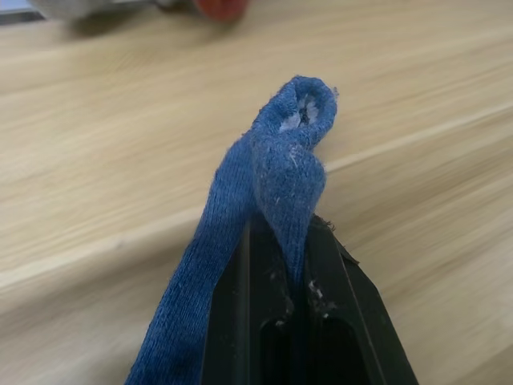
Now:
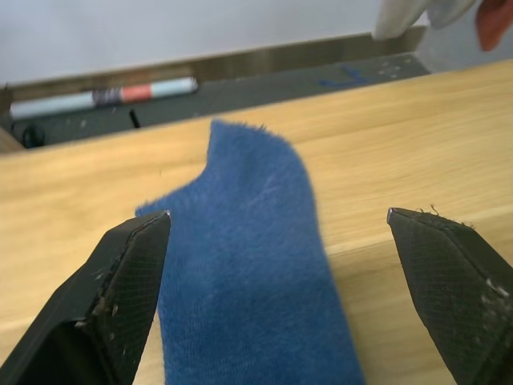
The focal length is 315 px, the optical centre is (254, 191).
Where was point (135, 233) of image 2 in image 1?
on the gripper
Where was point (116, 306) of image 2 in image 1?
on the gripper
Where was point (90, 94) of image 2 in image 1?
out of view
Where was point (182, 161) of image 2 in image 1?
out of view
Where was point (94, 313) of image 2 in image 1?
on the gripper
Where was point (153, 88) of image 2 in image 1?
out of view
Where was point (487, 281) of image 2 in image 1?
on the gripper
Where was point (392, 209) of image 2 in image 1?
on the gripper
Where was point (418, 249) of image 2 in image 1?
on the gripper
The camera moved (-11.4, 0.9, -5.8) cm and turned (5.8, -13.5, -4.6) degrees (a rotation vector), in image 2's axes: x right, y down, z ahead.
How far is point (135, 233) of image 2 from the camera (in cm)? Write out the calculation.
Same point in image 1: it moves with the camera, so can't triangulate
Depth ≈ 7.7 cm
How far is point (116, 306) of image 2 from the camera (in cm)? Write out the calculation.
Same point in image 1: it moves with the camera, so can't triangulate
Depth ≈ 6.4 cm
